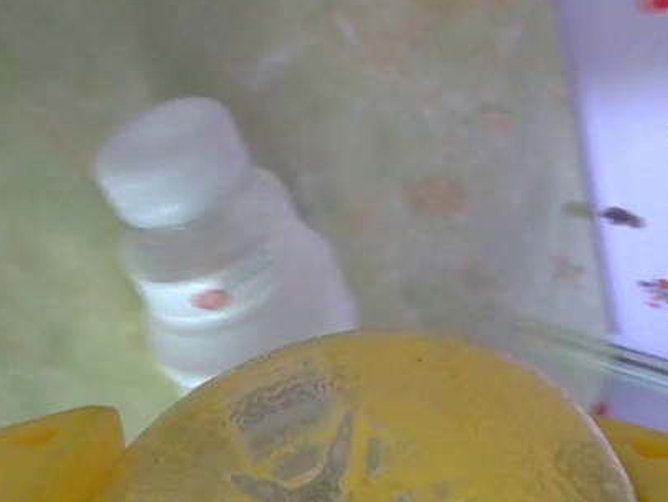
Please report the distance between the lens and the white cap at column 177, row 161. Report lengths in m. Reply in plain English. The white cap at column 177, row 161 has a depth from the camera of 0.172 m.
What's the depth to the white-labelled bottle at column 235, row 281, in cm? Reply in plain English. The white-labelled bottle at column 235, row 281 is at a depth of 18.4 cm.
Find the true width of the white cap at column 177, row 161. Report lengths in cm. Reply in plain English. The estimated width of the white cap at column 177, row 161 is 4.1 cm.
